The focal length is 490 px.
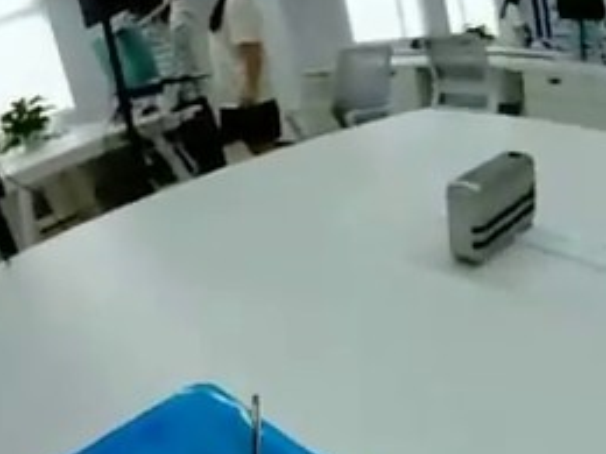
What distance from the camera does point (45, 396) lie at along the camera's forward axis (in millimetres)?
292

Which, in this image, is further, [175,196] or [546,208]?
[175,196]

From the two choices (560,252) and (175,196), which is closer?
(560,252)

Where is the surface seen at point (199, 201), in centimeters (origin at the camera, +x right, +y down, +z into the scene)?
(-14.0, -3.7, 66.3)

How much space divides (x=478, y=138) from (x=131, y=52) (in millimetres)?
1358

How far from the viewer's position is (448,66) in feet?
8.838

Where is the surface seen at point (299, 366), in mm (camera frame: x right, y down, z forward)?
(-2, 84, 289)

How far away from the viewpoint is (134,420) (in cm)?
18.4

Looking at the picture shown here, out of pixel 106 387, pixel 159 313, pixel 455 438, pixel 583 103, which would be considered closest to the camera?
pixel 455 438

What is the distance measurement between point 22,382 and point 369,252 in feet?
0.999

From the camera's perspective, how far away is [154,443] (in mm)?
185

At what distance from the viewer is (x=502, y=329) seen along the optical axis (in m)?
0.294

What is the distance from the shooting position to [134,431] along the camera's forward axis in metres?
0.180

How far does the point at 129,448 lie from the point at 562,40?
5.669 meters

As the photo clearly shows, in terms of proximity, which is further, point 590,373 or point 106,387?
point 106,387

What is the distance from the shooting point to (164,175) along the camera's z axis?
90.59 inches

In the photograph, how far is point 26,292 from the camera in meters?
0.476

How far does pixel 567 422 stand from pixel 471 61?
270.0cm

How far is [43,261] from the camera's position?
1.849ft

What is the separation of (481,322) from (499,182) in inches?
4.96

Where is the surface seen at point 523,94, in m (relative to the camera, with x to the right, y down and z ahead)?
(1.193, -0.770, 2.445)

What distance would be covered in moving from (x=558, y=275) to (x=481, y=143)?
1.519 feet

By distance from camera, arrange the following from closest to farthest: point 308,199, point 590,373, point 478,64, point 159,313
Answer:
point 590,373
point 159,313
point 308,199
point 478,64
